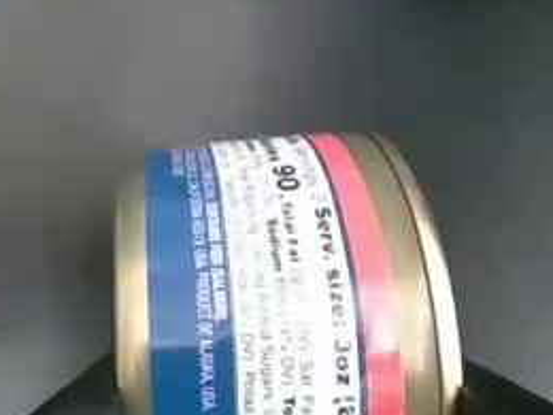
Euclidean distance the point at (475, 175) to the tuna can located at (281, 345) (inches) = 6
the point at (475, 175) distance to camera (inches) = 9
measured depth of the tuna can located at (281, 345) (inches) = 3
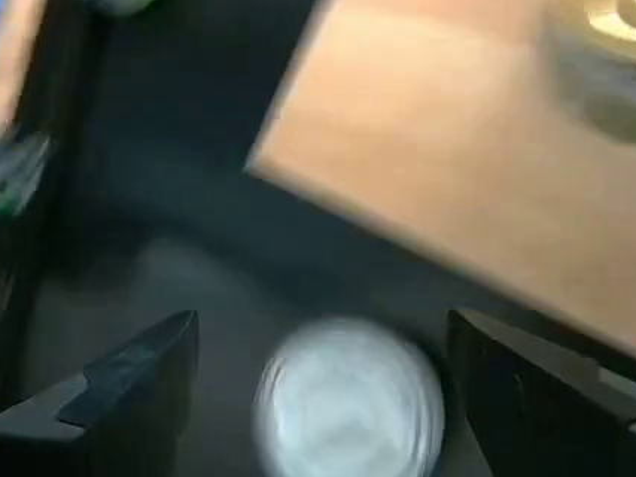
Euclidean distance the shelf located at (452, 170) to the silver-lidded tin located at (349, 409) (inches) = 4
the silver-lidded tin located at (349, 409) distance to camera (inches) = 9
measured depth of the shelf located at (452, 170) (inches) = 8
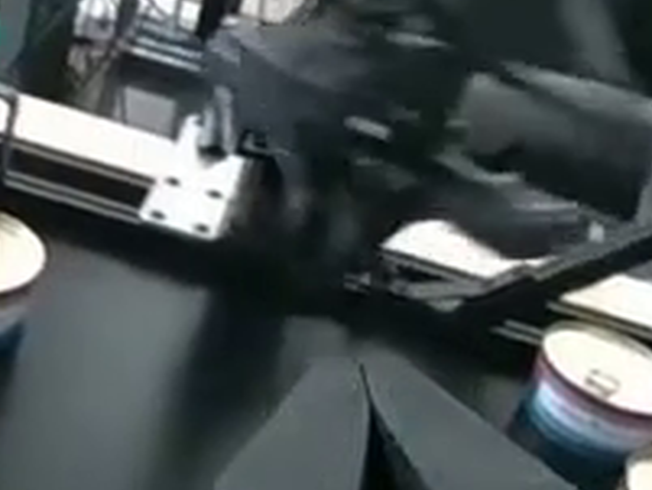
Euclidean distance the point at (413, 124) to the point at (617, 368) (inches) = 11
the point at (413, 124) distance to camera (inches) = 17
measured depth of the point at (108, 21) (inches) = 100
